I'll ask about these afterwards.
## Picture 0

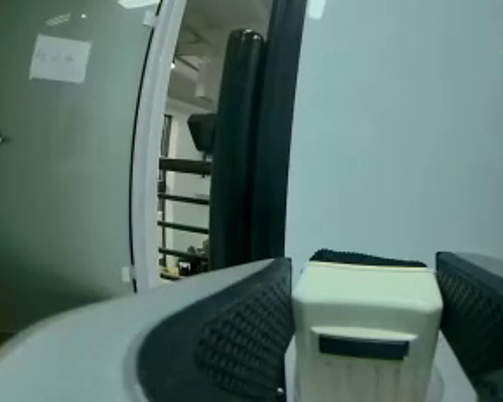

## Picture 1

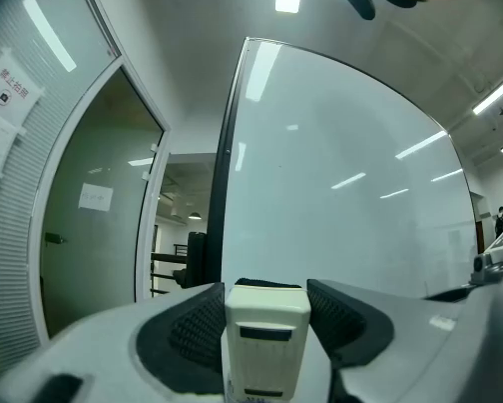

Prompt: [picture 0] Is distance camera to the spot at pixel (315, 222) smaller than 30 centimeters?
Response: Yes

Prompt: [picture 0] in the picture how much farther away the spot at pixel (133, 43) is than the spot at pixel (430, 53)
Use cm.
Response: The depth of the spot at pixel (133, 43) minus the depth of the spot at pixel (430, 53) comes out to 122.1 centimeters.

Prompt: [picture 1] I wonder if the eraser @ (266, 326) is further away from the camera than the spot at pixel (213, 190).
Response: No

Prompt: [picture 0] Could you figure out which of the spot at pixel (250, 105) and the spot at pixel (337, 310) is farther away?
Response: Between the spot at pixel (250, 105) and the spot at pixel (337, 310), the object deeper in the scene is the spot at pixel (250, 105).

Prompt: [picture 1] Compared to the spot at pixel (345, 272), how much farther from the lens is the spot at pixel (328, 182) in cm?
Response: The additional distance from the camera to the spot at pixel (328, 182), beyond the spot at pixel (345, 272), is 3.6 centimeters.

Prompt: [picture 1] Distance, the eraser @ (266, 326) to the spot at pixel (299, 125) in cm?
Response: The real-world distance between the eraser @ (266, 326) and the spot at pixel (299, 125) is approximately 27.5 centimeters.

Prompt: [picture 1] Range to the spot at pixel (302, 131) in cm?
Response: The spot at pixel (302, 131) is at a depth of 23.8 centimeters.

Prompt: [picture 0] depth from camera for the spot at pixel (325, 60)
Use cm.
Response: The spot at pixel (325, 60) lies at roughly 12.9 centimeters from the camera.

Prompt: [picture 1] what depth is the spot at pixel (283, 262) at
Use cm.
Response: Measured from the camera, the spot at pixel (283, 262) is 17.7 centimeters away.

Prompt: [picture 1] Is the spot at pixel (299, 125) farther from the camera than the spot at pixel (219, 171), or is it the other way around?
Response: When the spot at pixel (299, 125) and the spot at pixel (219, 171) are compared by camera distance, the farther is the spot at pixel (299, 125).

